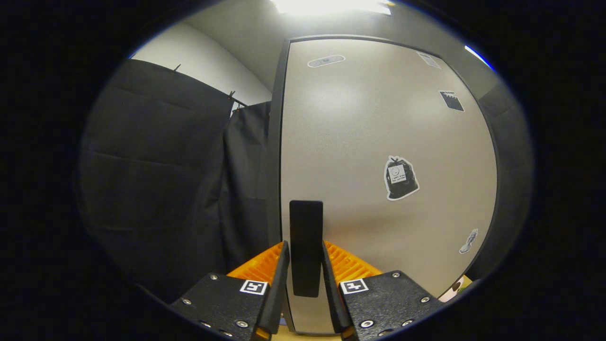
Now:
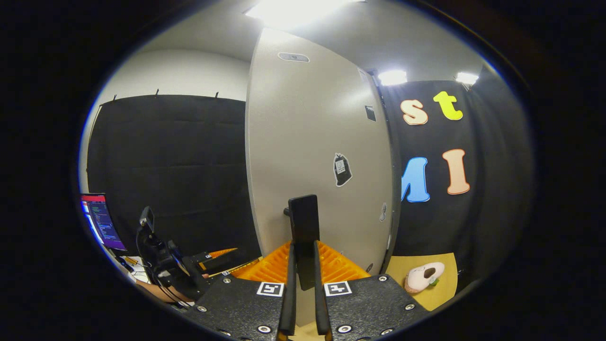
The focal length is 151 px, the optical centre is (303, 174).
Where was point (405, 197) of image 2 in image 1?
hidden
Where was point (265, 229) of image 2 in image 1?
moved
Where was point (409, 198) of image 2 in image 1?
hidden
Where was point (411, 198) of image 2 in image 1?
hidden
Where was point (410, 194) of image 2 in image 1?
hidden
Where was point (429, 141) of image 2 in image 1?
hidden
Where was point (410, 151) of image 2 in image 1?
hidden
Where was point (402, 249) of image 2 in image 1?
hidden
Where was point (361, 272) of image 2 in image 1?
on the gripper
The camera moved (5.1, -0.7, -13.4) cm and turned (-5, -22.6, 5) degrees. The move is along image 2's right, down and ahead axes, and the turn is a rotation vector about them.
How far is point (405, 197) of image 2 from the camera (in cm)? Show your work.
In image 1: hidden, so can't triangulate
Depth ≈ 74.4 cm
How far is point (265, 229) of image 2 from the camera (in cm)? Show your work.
In image 1: it moved, so can't triangulate
Depth ≈ 13.8 cm
